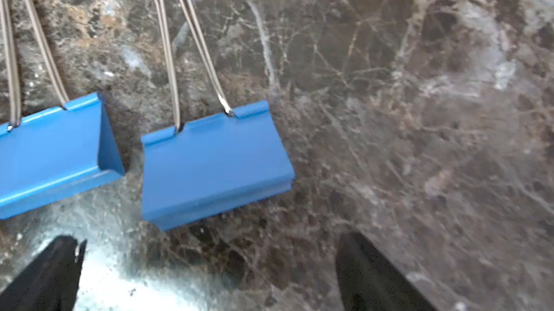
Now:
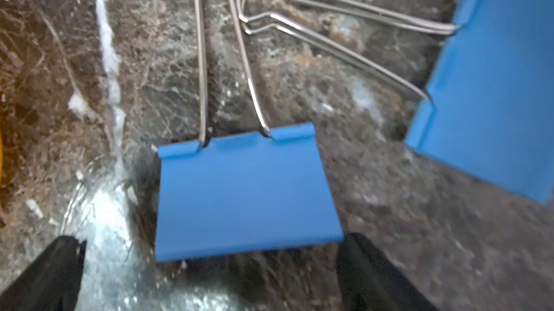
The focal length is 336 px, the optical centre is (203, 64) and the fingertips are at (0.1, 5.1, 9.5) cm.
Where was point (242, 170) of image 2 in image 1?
[40, 139]
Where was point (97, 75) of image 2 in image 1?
out of view
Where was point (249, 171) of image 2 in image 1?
[45, 138]
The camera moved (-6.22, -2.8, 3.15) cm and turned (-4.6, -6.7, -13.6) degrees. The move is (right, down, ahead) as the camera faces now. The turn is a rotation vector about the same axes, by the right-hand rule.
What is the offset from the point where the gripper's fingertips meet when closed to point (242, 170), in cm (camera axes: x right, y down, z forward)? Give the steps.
In image 1: (40, 139)
Lens distortion: small
Corrected for the turn = (40, 139) rotated by (4.6, 6.7, 13.6) degrees = (78, 75)
Shift in x = 78 − 242 = -164 px
Pixels from centre = 78 − 203 = -125 px
Depth = (focal length × move right − pixels from centre × move ahead) / shift = (336 × (-6.22) − (-125) × 3.15) / (-164) = (-2089.92 − (-393.75)) / (-164) = -1696.17 / (-164) = 10.3 cm
Right of the camera ≈ 1.2 cm
Down from the camera ≈ 3.1 cm
Offset = (right, down, depth) − fingertips = (1.2, 3.1, 10.3) − (0.1, 5.1, 9.5) = (1.1, -2.0, 0.8) cm
Would the fingertips close on that exact spot? no
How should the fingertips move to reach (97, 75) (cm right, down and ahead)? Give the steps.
In image 1: out of view, so can't triangulate
Depth ≈ 12.2 cm
Right of the camera = (x − centre x) × depth / focal length = (97 − 203) × 12.2 / 336 = -3.8 cm
Down from the camera = (y − centre y) × depth / focal length = (75 − 64) × 12.2 / 336 = 0.4 cm
Offset = (right, down, depth) − fingertips = (-3.8, 0.4, 12.2) − (0.1, 5.1, 9.5) = (-3.9, -4.7, 2.7) cm
Would the fingertips close on that exact spot? no
